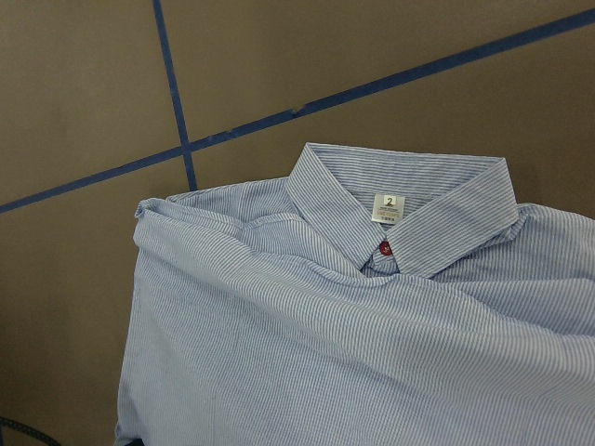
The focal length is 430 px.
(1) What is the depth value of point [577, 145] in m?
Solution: 0.311 m.
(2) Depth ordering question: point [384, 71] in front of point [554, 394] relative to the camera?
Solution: No.
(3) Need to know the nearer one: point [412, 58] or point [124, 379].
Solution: Point [412, 58].
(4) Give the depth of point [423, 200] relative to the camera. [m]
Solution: 0.349 m.
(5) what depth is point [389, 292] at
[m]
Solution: 0.354 m.
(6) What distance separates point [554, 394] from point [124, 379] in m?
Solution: 0.409 m.
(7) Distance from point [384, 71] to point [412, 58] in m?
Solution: 0.024 m.
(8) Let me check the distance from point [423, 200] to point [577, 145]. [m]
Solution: 0.115 m.
